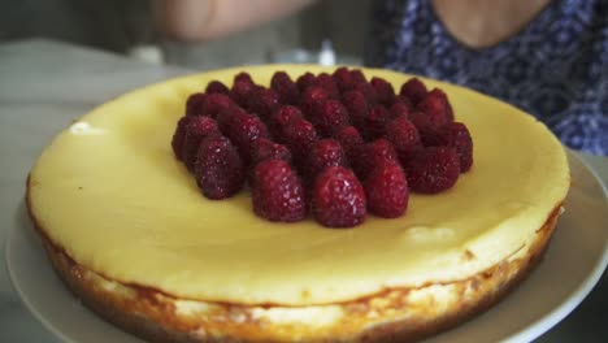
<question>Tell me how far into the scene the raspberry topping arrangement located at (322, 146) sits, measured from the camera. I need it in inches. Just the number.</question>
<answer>16.5</answer>
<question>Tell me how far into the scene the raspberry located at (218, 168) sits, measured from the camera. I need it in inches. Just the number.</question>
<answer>16.8</answer>
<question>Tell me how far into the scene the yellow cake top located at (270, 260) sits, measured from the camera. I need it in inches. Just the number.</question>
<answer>15.1</answer>
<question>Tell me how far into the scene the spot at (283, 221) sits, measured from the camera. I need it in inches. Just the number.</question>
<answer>16.1</answer>
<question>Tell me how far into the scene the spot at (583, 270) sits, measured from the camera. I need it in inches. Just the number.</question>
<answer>16.3</answer>
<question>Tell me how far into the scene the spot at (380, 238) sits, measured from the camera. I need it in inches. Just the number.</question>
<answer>15.5</answer>
